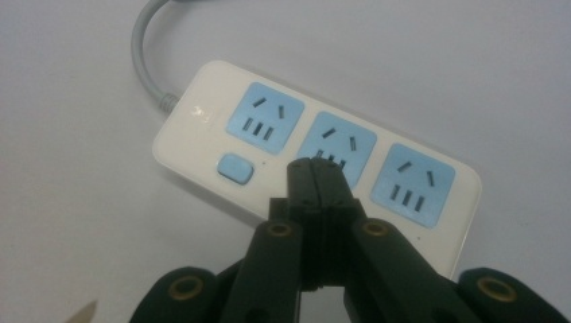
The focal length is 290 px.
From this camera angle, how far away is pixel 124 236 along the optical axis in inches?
6.92

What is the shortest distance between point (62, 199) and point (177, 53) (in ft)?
0.402

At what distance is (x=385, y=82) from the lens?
0.632 feet

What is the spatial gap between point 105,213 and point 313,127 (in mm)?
138

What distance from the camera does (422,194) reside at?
0.468 feet

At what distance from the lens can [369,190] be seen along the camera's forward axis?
0.145m

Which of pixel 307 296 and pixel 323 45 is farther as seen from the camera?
pixel 323 45

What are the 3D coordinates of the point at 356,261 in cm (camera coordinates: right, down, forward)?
(1.7, 2.4, 6.9)

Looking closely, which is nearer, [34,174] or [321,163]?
[321,163]

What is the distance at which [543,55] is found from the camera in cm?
19.1

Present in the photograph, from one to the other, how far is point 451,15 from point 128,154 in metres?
0.240

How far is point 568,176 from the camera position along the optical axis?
17.0 cm

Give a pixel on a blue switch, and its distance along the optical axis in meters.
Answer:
[236, 167], 0.151 meters

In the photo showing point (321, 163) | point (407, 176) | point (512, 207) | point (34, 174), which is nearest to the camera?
point (321, 163)

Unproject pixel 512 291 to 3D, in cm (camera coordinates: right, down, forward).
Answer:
(4.2, 2.4, 5.4)

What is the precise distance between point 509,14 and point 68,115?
313 mm

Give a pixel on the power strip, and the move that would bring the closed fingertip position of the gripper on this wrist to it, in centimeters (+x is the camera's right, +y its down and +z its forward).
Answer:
[202,121], offset (-5.4, -2.8, 4.8)

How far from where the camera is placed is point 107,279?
170 millimetres

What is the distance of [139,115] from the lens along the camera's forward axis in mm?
197
